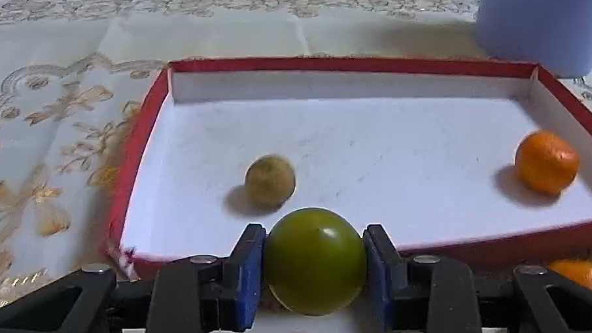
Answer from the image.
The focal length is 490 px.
Input: Between the small yellow fruit at 269,178 and the small orange at 545,159, what's the distance?
(A) 17.2 cm
(B) 26.3 cm
Output: A
Input: closest to cam between the small orange at 545,159 and the green fruit at 313,251?
(A) the small orange
(B) the green fruit
Output: B
Input: Edge to edge, how wide is the small yellow fruit at 269,178?
(A) 4.4 cm
(B) 6.4 cm
(C) 3.0 cm
Output: C
